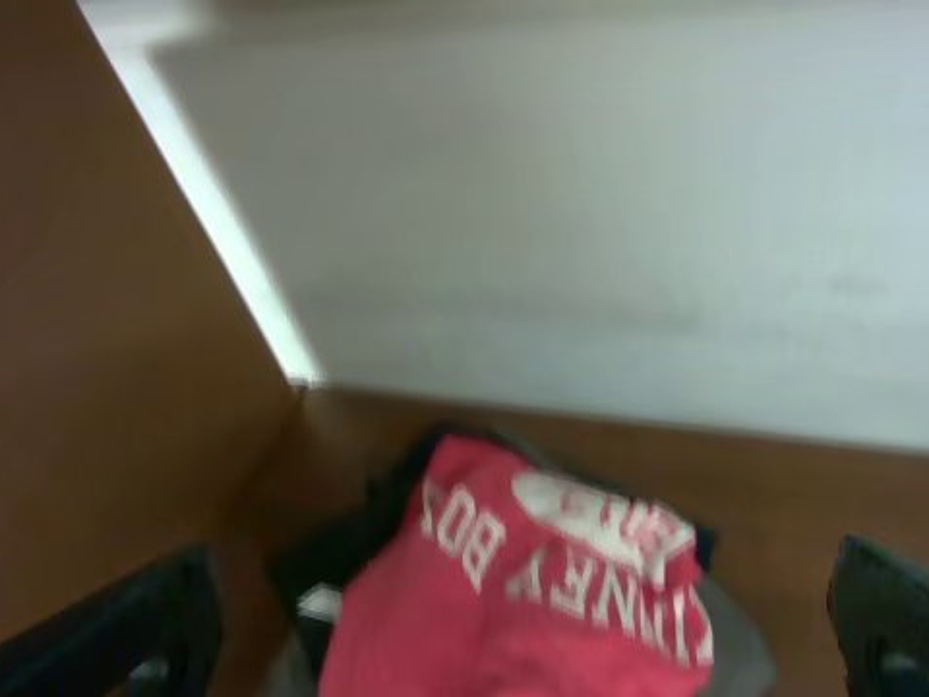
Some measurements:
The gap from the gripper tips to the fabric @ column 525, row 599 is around 27.5cm.
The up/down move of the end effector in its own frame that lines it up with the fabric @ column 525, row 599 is 20.6cm down.
